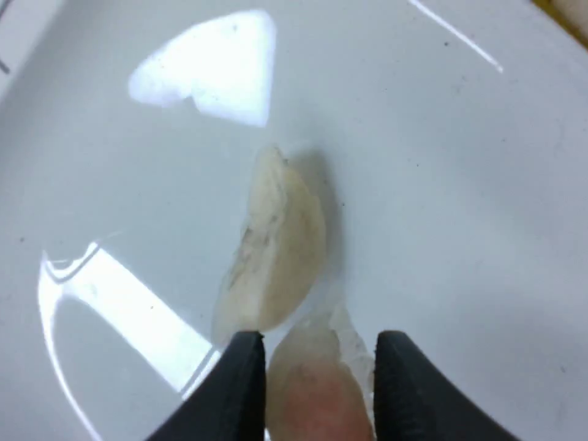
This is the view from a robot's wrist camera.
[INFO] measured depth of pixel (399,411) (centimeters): 9.3
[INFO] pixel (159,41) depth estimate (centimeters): 20.2
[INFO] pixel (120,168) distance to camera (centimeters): 21.2
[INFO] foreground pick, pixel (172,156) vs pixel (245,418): pixel (245,418)
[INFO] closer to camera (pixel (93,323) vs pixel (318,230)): pixel (318,230)
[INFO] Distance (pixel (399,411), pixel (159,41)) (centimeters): 16.0
